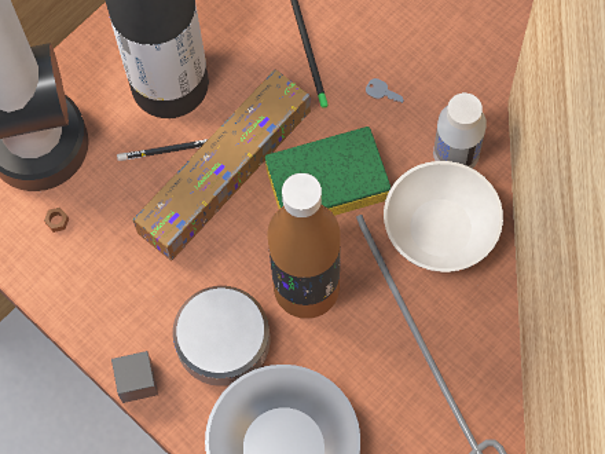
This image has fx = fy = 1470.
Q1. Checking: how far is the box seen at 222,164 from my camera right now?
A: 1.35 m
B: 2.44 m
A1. A

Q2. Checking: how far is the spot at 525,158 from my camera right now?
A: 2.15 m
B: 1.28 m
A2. B

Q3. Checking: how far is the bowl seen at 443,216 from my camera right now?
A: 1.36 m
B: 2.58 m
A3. A

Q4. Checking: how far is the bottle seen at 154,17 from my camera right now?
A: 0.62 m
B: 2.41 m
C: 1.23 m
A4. C

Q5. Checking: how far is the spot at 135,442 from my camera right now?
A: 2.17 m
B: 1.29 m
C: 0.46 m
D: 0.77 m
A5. A

